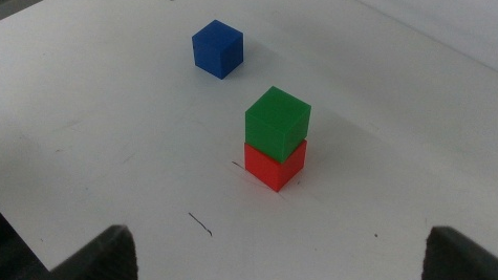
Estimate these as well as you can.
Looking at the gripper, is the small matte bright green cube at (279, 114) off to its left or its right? right
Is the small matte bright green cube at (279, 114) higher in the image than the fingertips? yes
